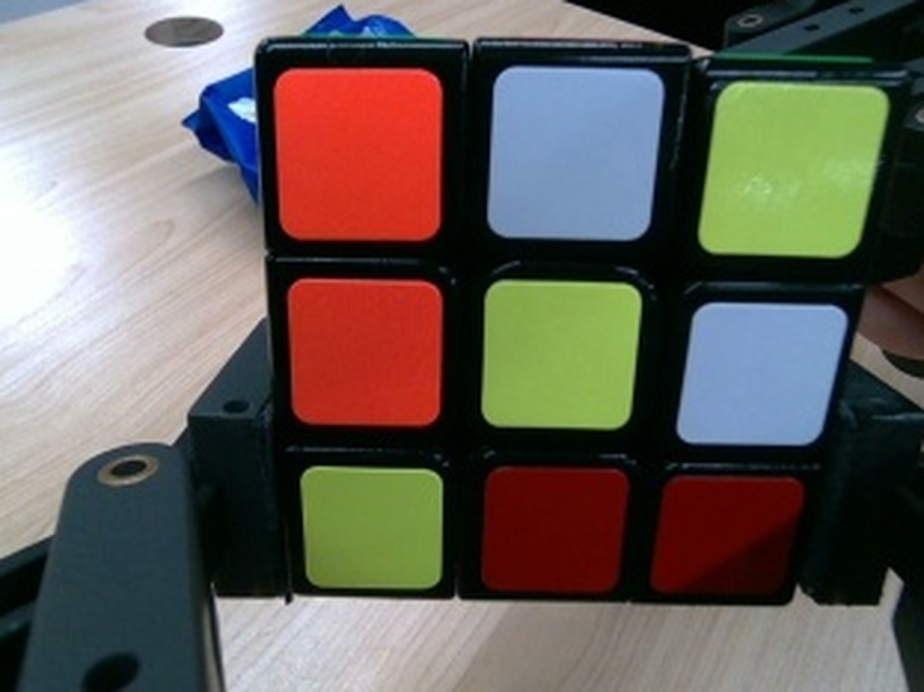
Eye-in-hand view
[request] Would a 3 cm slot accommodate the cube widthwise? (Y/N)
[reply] Y.
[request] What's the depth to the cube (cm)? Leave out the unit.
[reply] 6.8
